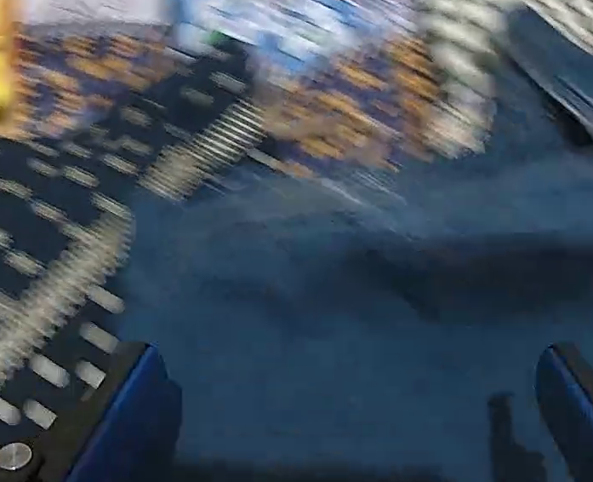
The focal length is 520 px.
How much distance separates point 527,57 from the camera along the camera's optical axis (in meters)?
0.222

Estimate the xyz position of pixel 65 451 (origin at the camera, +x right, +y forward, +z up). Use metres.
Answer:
(-0.039, 0.077, -0.035)

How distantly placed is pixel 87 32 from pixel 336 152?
170mm

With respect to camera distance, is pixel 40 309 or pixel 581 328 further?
pixel 40 309

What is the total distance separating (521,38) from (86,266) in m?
0.229

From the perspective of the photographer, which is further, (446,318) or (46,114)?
(46,114)

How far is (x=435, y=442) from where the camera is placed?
0.470 ft

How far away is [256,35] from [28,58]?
14.9cm

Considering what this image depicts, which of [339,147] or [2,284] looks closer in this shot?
[2,284]

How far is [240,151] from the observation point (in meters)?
0.280

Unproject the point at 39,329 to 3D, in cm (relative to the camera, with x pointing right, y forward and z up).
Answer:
(-10.3, 19.0, -3.6)

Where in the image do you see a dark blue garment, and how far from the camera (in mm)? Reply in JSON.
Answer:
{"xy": [435, 274], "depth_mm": 167}

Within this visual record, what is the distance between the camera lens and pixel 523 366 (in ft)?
0.501

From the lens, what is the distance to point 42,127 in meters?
0.290

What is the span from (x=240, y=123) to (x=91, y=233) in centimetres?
10.9

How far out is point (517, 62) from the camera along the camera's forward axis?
0.746 ft

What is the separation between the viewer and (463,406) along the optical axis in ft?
0.487

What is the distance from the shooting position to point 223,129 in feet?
0.919
